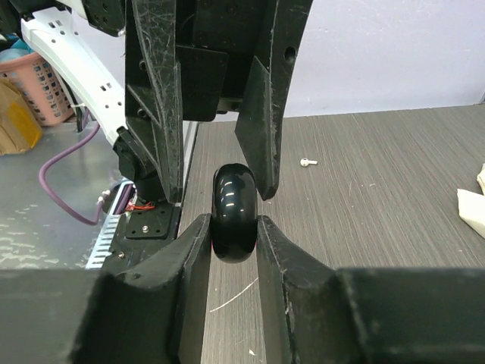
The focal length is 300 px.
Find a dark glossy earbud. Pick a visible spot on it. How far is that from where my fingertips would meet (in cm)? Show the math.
Where the fingertips would meet: pixel (234, 221), depth ≈ 14.9 cm
Dark glossy earbud: pixel (235, 195), depth ≈ 13.0 cm
Ahead = object depth - fingertip depth = 13.0 - 14.9 = -1.9 cm
Right of the fingertips ≈ 0.1 cm
Down from the fingertips ≈ -1.4 cm
Straight-line distance = sqrt(ahead^2 + right^2 + down^2) = sqrt((-1.9)^2 + 0.1^2 + (-1.4)^2) = 2.4 cm
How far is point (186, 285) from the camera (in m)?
0.08
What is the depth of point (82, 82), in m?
0.41
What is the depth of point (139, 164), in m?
0.45
